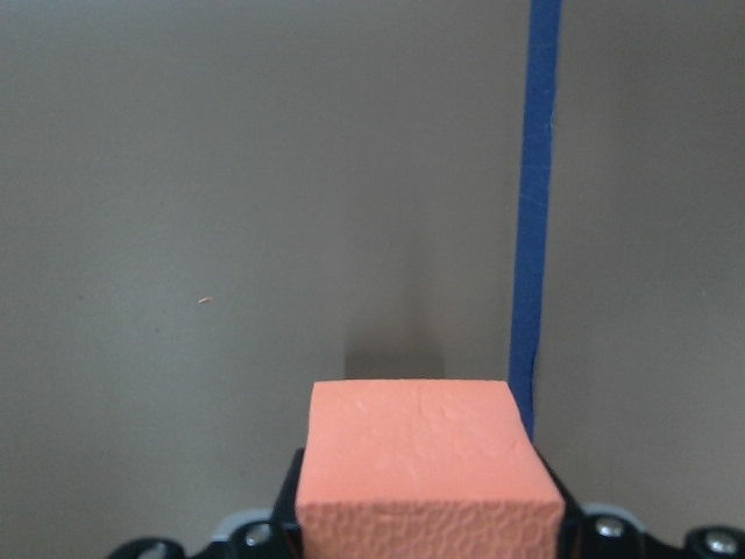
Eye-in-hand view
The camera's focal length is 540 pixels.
Operator: Tell me the distance from the viewpoint to the orange block. [cm] A rough figure will do. Format: JSON
Robot: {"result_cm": 12}
